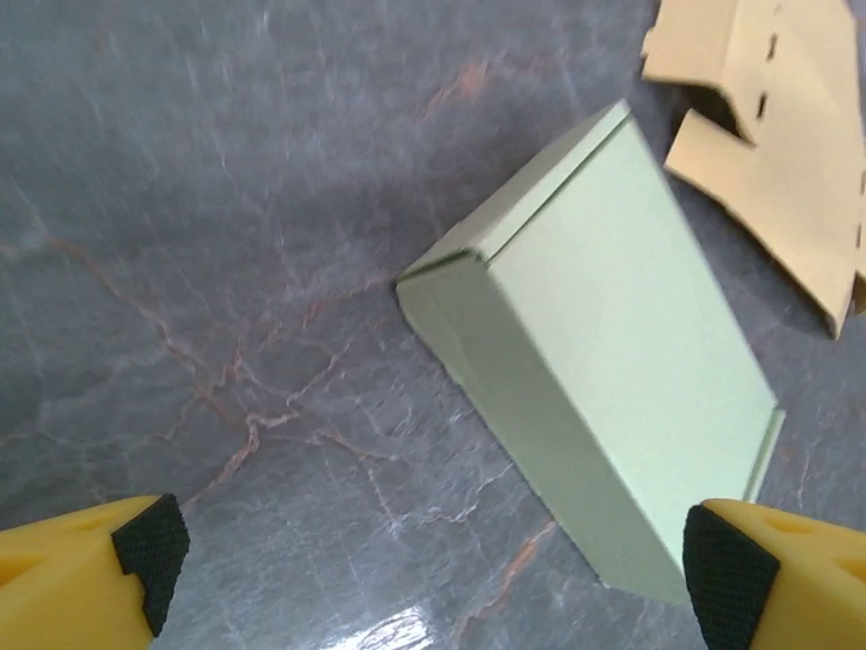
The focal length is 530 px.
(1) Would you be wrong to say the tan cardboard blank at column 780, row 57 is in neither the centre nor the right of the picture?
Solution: Yes.
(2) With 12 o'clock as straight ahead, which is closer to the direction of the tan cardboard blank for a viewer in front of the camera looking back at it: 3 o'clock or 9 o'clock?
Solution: 9 o'clock.
